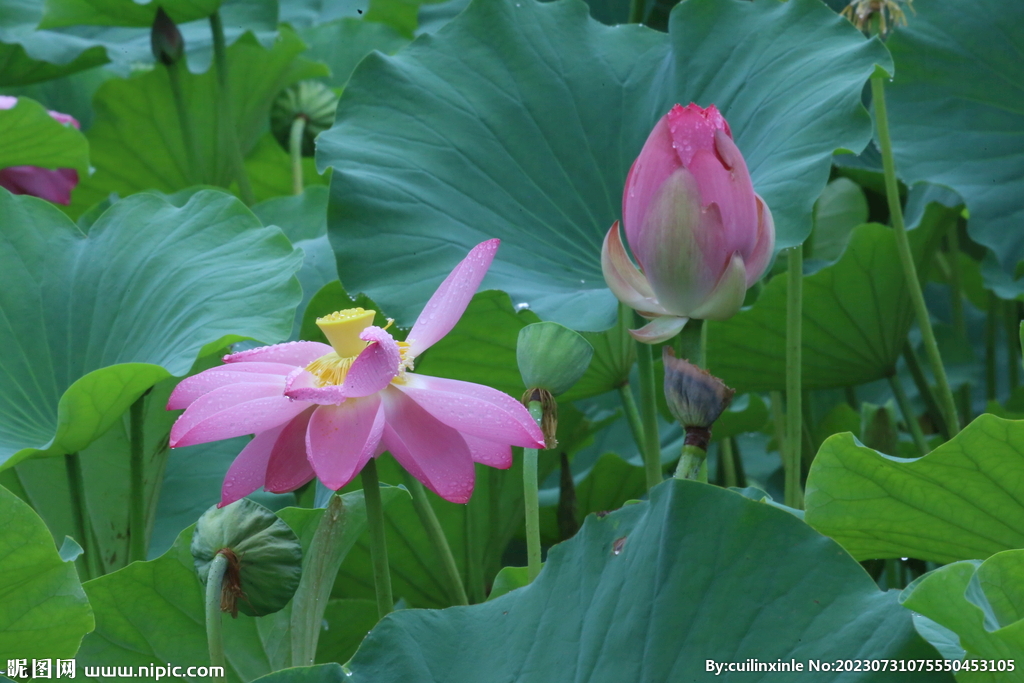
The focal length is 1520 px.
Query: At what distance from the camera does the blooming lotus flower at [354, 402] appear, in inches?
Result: 32 in
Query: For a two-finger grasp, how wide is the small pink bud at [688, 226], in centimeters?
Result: 9 cm
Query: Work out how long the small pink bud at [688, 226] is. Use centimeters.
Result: 13 cm
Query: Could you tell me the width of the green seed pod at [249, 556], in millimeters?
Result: 69 mm
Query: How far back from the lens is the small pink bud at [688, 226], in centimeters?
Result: 87 cm
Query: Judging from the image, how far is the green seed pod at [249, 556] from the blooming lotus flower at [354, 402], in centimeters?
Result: 12 cm
